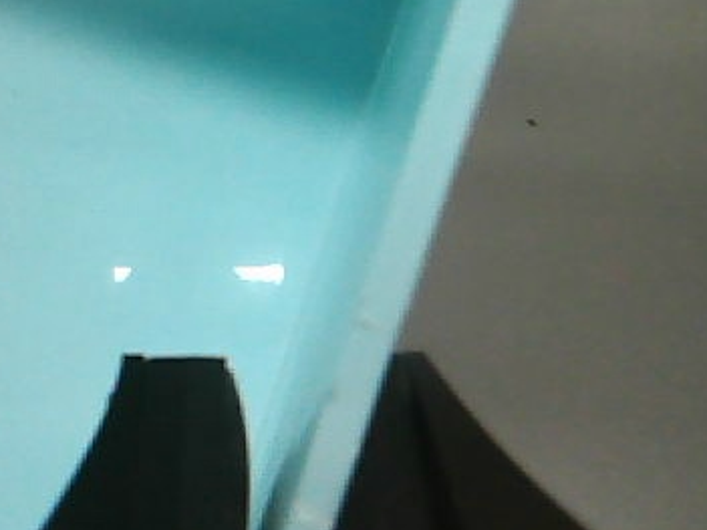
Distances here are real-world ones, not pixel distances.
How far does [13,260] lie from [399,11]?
0.326ft

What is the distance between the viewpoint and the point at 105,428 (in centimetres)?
9.6

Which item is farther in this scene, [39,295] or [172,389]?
[39,295]

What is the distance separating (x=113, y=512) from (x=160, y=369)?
0.024 m

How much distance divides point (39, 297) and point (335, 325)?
0.357 ft

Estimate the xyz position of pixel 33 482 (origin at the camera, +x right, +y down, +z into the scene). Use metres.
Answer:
(-0.067, 0.046, 0.211)

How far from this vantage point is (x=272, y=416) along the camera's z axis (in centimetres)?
19.6

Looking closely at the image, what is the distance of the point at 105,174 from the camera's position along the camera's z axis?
20.2cm

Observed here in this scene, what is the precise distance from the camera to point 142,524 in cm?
8.3

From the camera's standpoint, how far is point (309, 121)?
0.696ft

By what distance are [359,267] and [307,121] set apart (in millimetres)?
100

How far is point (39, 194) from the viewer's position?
19.9 centimetres

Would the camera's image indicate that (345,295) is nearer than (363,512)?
No

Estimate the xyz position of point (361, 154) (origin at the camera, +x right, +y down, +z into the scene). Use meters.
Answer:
(0.002, -0.022, 0.202)

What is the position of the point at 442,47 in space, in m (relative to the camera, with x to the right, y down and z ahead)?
(0.010, -0.023, 0.106)

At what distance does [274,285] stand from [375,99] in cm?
4.4

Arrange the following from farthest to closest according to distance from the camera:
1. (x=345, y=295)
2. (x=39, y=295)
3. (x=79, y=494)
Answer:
(x=39, y=295)
(x=345, y=295)
(x=79, y=494)

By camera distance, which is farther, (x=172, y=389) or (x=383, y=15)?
(x=383, y=15)

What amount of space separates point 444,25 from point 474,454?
48mm

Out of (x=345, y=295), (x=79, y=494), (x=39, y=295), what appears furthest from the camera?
(x=39, y=295)

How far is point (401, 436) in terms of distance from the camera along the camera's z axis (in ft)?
0.318

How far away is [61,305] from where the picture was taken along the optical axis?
20.6cm

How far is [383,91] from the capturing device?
19.3 centimetres
